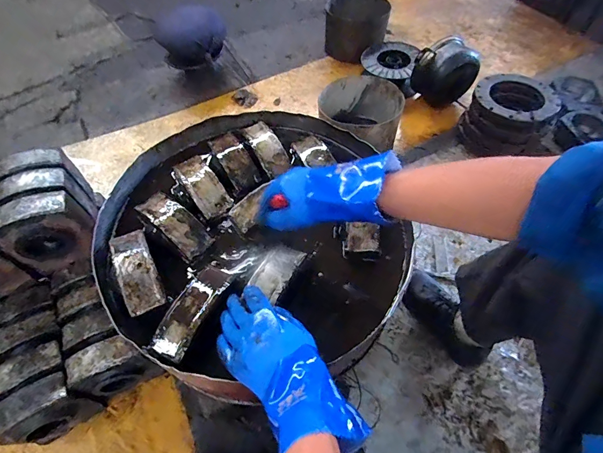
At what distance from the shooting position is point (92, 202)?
0.90 m

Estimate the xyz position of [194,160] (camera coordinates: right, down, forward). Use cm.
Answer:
(-22.7, -14.0, 72.6)

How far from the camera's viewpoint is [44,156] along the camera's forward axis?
0.79 m

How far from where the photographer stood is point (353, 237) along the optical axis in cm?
61.6

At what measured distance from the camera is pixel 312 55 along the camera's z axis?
1.75 metres

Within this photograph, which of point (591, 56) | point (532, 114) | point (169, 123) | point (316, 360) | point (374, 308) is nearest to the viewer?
point (316, 360)

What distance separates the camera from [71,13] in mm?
1826

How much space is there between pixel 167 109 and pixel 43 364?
107.8 centimetres

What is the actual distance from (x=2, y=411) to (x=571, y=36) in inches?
109.11

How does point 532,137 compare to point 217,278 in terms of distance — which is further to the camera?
point 532,137

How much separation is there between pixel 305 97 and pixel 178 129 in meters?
0.55

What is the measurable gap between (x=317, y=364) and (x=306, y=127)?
548mm

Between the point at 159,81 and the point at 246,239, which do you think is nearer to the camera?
the point at 246,239

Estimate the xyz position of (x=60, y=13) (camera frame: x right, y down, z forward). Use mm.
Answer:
(-1284, -1135, 1832)

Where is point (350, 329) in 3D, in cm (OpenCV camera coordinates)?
(10.1, 21.1, 70.5)

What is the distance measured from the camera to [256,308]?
1.574 feet

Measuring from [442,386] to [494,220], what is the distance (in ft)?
2.04

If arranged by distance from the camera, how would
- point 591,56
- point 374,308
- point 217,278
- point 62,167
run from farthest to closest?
point 591,56 > point 62,167 > point 374,308 > point 217,278

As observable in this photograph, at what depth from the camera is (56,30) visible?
172.1cm

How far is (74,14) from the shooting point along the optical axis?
1828 millimetres

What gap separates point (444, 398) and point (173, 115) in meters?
1.35

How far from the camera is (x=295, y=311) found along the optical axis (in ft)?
2.34

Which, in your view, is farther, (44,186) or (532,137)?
(532,137)
